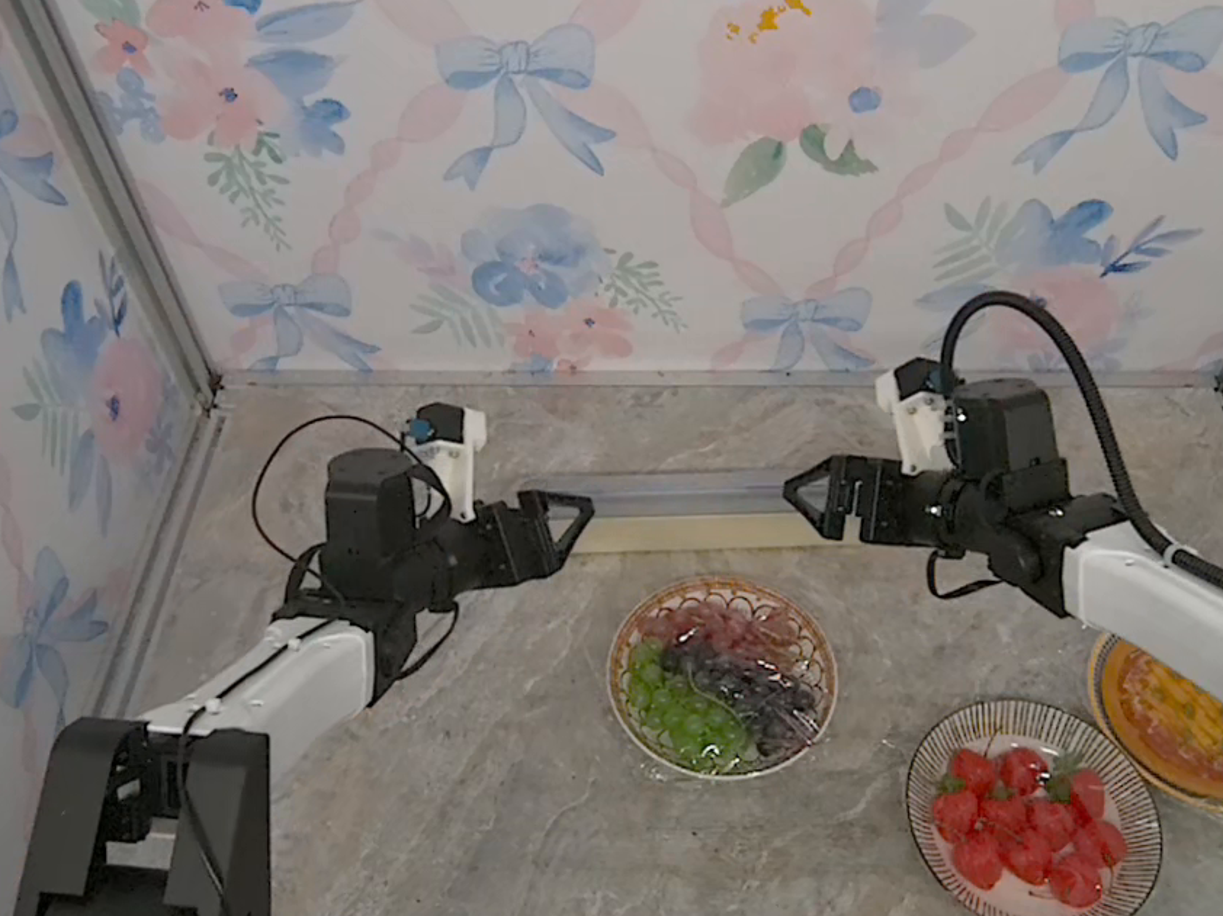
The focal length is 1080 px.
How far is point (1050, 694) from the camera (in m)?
0.993
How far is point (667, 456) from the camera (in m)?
1.168
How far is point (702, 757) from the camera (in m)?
0.900
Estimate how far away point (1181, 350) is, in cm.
125.0
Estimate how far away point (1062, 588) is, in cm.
68.2
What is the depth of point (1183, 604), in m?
0.591
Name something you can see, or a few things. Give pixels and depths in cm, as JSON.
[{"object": "plate of red strawberries", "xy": [1034, 820], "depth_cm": 87.1}]
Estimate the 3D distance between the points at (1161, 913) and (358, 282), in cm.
97.1
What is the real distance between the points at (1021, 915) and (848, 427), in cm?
54.1
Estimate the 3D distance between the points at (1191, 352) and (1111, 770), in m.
0.571
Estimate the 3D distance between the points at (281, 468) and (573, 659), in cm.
40.1
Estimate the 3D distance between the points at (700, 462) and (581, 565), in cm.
18.2
